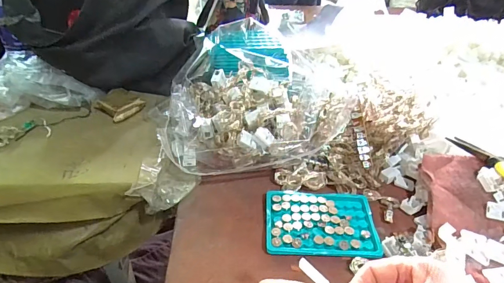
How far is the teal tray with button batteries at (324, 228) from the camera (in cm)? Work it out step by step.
Endpoints: (264, 225), (376, 229)
True span: about 13.6 cm
Span in the image = sqrt((376 - 264)^2 + (229 - 225)^2) = 112 px
Focal length: about 360 px
Depth = focal length * true span / span in the image = 360 * 13.6 / 112 = 43.7 cm
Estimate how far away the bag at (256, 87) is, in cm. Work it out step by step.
Endpoints: (163, 108), (353, 108)
True span: about 28.2 cm
Span in the image = 353 - 163 = 190 px
Depth = focal length * true span / span in the image = 360 * 28.2 / 190 = 53.4 cm
